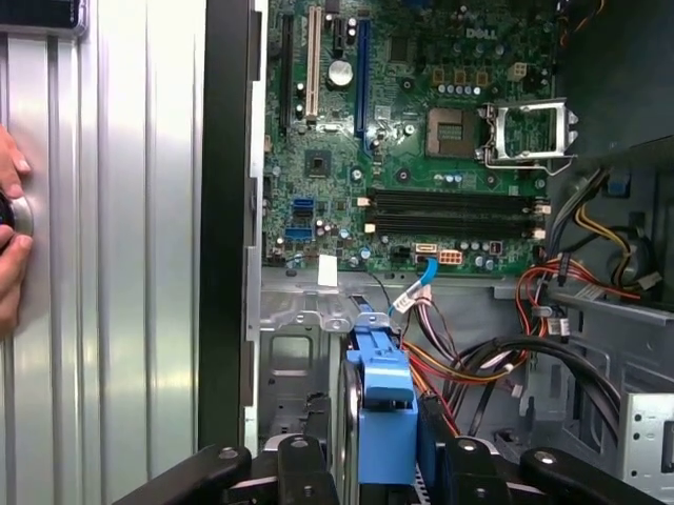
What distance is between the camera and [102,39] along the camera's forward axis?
0.345 metres

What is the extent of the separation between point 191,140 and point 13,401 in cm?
27.1

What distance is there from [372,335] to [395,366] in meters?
0.045

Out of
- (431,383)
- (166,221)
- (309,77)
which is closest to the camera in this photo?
(431,383)

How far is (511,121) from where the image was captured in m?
0.354

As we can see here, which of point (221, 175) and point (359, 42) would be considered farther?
point (359, 42)

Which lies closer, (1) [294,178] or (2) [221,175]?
(2) [221,175]

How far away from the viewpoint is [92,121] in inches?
13.70

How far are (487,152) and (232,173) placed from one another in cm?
24.6

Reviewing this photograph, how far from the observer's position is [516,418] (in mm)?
380

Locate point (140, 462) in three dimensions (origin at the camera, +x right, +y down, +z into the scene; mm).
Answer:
(-173, 180, 362)

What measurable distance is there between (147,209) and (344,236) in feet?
0.559

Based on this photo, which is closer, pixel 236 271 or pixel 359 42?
pixel 236 271

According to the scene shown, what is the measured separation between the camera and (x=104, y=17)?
0.344 meters

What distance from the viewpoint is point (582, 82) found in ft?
1.061

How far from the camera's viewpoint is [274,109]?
0.341 meters

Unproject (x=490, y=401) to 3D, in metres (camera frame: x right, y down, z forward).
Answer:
(0.139, 0.131, 0.378)

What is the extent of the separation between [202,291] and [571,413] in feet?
1.113

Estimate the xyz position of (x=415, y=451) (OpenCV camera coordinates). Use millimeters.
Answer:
(26, 65, 139)

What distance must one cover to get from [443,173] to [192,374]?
0.278m

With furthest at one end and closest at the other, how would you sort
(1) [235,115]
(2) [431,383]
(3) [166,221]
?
(3) [166,221] → (2) [431,383] → (1) [235,115]

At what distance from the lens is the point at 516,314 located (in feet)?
1.224

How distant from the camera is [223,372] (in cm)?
19.0
